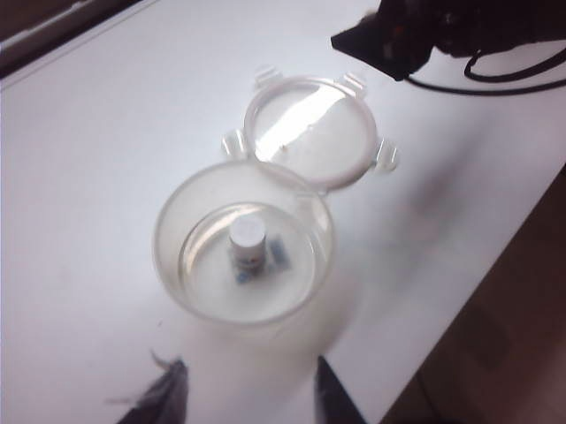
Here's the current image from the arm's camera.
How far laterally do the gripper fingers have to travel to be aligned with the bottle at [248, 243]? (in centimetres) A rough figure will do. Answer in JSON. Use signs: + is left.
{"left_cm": 3}

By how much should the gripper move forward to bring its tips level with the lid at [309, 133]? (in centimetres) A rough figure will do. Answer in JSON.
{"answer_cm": 40}

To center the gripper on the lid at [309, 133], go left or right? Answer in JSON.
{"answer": "right"}

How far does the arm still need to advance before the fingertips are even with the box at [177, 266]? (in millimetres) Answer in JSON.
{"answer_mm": 259}

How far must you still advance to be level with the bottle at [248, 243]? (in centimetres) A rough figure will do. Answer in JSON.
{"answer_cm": 22}

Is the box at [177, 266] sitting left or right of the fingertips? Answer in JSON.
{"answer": "left"}

